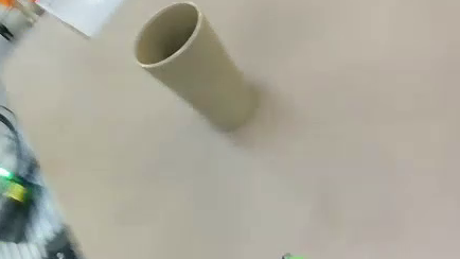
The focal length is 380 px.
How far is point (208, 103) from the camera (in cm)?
42.8
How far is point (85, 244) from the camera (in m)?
0.540
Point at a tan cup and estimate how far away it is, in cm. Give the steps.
Position in the image: (192, 63)
Edges: (170, 89), (225, 51)
Apparent span = sqrt((225 - 170)^2 + (89 - 51)^2) = 67 px
True span ≈ 7.1 cm
Depth = focal length * true span / apparent span = 380 * 7.1 / 67 = 40.3 cm
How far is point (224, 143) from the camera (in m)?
0.482
